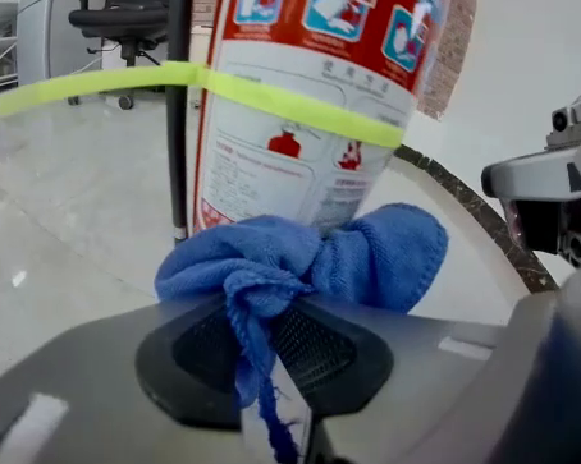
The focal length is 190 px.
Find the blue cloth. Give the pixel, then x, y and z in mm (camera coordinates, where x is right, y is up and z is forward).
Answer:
(315,260), at (13, -14, 100)

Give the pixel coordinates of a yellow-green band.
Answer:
(233,93)

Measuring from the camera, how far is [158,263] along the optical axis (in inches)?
7.78

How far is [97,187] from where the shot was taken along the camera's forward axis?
0.23m

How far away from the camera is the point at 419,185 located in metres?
0.82

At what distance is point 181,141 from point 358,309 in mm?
139

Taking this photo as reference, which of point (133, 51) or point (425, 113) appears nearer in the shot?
point (133, 51)

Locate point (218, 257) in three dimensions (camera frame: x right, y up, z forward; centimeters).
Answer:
(-3.5, -1.3, 9.1)

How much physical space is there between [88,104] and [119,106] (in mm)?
250

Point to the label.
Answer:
(315,63)

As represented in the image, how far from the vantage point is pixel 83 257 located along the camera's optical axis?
15.4cm

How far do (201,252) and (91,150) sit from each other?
504mm

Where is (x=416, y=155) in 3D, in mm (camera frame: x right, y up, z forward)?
(877, 479, 1166)

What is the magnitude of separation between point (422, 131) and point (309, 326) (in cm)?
150.1

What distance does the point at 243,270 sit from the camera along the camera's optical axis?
0.09 m

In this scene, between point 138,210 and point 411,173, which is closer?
point 138,210

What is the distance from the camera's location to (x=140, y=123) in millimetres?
462

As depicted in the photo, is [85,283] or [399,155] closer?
[85,283]

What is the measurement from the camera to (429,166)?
3.754 feet

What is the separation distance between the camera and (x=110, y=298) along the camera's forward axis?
0.15 m
